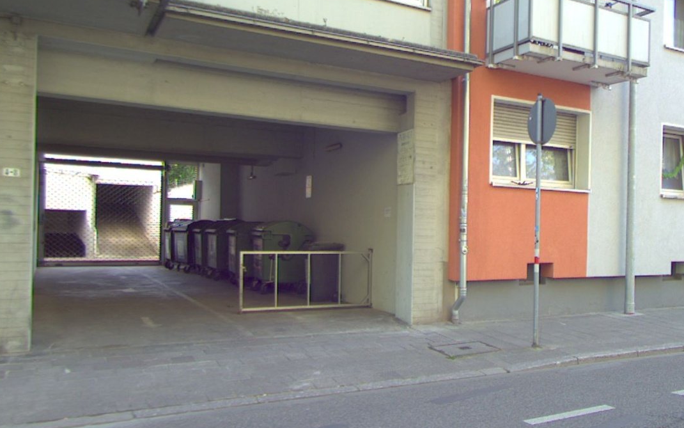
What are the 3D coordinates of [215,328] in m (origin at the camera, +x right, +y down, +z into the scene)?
(-1.63, 1.44, 8.48)

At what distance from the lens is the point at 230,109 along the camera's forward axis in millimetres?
8786

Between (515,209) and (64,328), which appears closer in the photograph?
(64,328)

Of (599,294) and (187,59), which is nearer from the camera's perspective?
(187,59)

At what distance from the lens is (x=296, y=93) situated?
920cm

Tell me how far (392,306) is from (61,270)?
1050cm

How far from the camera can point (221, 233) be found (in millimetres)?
15827

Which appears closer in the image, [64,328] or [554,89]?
[64,328]

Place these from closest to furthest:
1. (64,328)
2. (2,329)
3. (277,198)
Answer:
1. (2,329)
2. (64,328)
3. (277,198)

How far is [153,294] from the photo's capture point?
11919 millimetres

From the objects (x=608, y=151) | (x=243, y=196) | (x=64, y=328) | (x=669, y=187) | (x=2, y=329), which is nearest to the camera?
(x=2, y=329)

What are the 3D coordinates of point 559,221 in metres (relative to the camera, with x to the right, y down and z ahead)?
(3.66, 0.12, 10.28)

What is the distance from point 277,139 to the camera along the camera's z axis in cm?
1392

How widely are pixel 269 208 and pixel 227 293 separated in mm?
4135

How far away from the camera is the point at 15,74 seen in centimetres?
733

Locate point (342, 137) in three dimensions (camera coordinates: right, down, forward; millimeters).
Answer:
(38, -1402, 12061)

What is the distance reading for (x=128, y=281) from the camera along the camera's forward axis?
14.4 meters

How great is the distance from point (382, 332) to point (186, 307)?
11.4 ft

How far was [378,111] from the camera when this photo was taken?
385 inches

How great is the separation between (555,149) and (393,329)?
4760 millimetres

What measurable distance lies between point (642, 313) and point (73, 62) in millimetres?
9242

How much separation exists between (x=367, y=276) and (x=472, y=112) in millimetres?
3275

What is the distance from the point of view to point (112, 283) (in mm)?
13786
